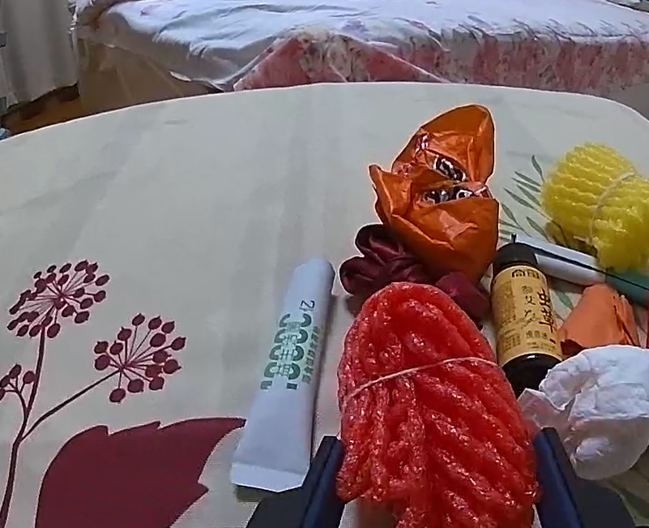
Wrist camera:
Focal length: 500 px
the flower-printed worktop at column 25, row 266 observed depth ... 24 cm
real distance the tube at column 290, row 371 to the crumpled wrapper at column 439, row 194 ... 9 cm
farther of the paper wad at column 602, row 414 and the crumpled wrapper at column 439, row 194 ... The crumpled wrapper
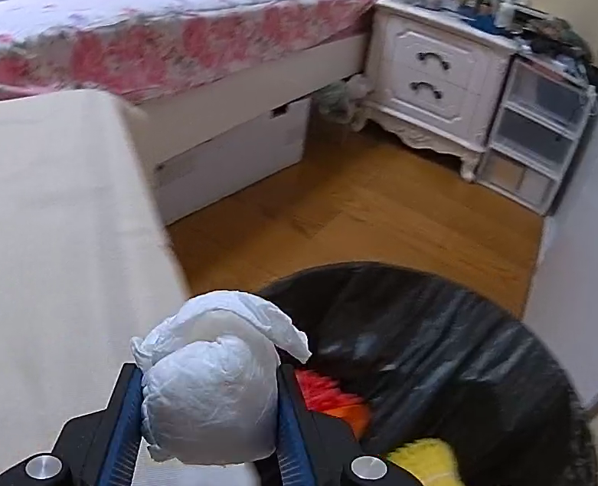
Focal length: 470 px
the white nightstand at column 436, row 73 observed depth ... 161 cm
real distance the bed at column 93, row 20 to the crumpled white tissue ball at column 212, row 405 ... 83 cm
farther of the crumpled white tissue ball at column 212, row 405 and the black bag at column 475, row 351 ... The black bag
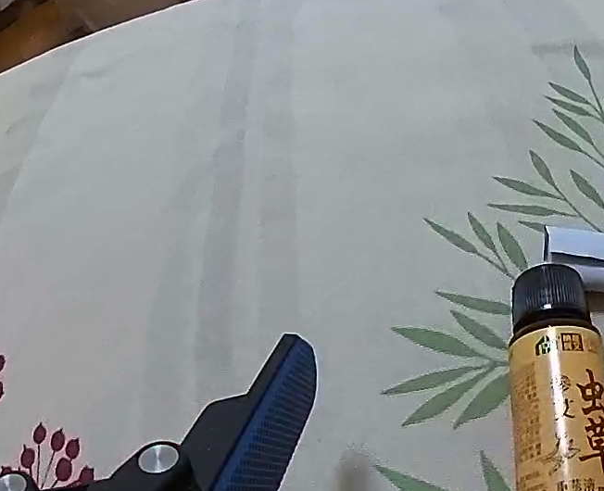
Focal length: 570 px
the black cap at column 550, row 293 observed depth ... 13 cm
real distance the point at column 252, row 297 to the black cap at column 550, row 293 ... 9 cm
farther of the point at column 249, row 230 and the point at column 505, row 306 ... The point at column 249, row 230
